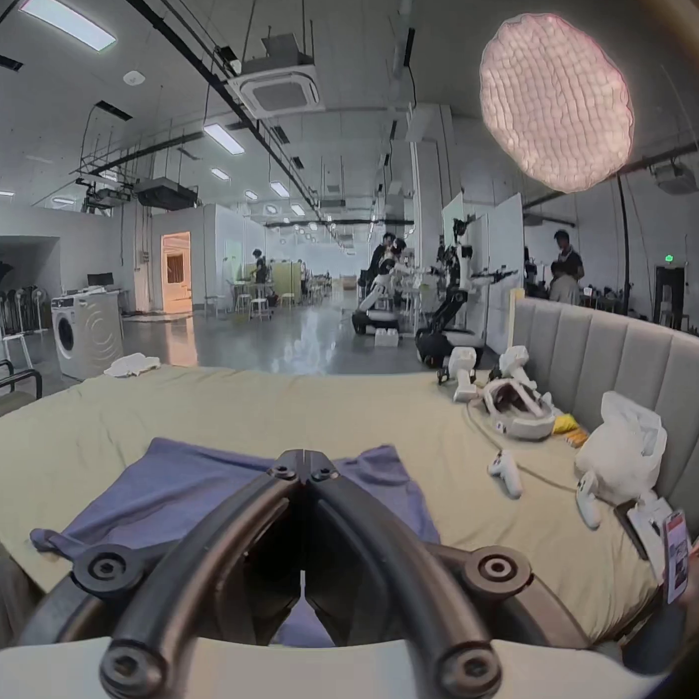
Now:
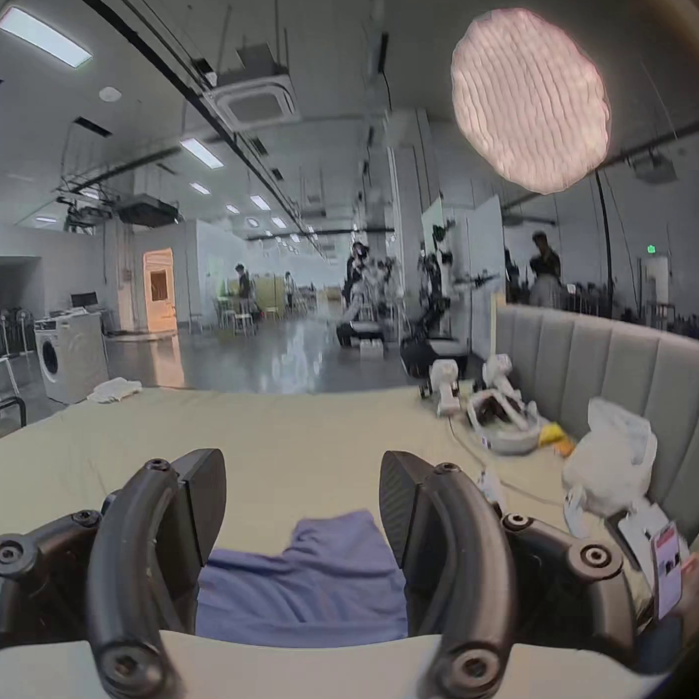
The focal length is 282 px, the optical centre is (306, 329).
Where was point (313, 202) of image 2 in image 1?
[333, 192]
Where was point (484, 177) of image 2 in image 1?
[506, 176]
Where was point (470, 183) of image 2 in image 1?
[491, 180]
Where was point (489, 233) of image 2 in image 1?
[509, 230]
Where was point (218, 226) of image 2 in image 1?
[237, 211]
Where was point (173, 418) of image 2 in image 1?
[191, 392]
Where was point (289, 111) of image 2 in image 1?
[314, 100]
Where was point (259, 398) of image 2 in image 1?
[277, 378]
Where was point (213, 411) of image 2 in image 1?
[232, 387]
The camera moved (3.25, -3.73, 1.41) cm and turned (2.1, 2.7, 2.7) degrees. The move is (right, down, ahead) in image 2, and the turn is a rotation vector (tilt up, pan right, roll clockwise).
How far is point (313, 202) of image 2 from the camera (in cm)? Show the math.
In image 1: (333, 192)
Lens distortion: too large to triangulate
Estimated depth ≈ 763.6 cm
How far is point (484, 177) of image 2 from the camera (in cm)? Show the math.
In image 1: (506, 176)
Lens distortion: too large to triangulate
Estimated depth ≈ 578.4 cm
